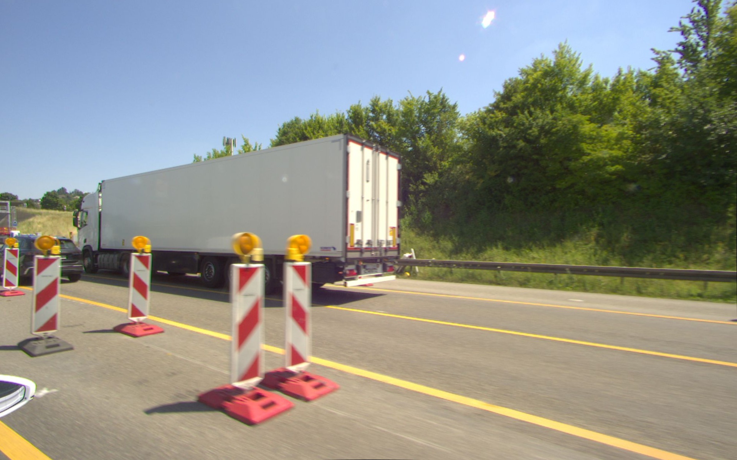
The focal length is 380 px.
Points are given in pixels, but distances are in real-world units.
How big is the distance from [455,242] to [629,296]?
955cm

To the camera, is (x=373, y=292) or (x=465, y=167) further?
(x=465, y=167)

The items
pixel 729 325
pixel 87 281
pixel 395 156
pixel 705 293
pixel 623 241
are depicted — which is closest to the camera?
pixel 729 325

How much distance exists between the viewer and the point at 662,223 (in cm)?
1564

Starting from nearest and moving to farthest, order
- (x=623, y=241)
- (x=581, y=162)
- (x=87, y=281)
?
(x=87, y=281) < (x=623, y=241) < (x=581, y=162)

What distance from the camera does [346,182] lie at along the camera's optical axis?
903cm

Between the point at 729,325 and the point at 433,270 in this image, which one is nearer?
the point at 729,325

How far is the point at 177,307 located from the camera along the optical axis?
27.5ft

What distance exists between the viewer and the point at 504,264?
14.0 meters

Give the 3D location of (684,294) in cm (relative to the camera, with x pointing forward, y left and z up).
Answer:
(1089, -911, -160)

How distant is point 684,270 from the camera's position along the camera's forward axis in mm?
10779

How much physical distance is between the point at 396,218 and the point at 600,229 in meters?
11.9

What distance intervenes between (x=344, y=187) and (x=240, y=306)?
3.62 meters

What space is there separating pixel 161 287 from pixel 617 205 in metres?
19.4

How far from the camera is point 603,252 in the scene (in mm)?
15342

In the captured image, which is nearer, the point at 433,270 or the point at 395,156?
the point at 395,156

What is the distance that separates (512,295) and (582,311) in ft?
8.77

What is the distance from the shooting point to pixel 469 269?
1495cm

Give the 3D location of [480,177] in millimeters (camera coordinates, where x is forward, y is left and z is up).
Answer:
(23072, -6833, 3495)

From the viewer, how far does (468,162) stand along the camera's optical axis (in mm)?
23813

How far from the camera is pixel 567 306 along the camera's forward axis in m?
9.20

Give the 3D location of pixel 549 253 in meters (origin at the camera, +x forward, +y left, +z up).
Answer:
(16.36, -7.84, -0.71)

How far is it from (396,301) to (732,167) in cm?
1762
